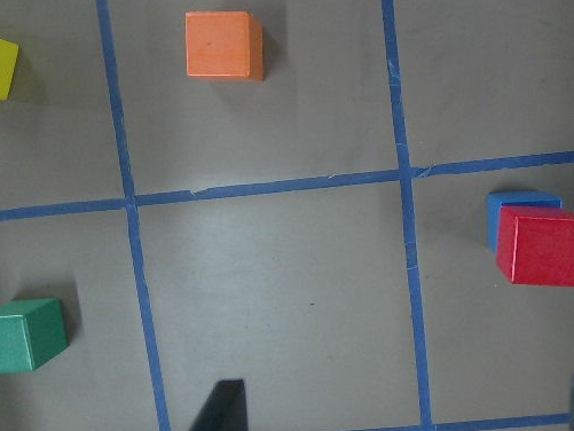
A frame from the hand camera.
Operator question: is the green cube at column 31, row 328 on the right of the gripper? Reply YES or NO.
NO

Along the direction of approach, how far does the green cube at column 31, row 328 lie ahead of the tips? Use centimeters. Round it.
Around 28 centimeters to go.

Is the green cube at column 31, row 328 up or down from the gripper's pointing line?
You'd move down.

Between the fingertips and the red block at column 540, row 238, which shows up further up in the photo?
In the photo, the red block at column 540, row 238 appears further up.

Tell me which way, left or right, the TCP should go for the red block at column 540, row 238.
My answer: right.

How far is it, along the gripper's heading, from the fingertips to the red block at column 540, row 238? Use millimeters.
Approximately 210 millimeters.

